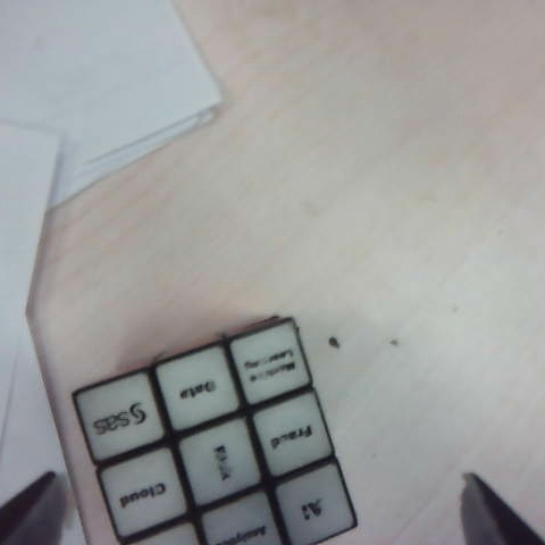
To be aimed dead at the cube located at column 254, row 499, I should move in my camera view down.
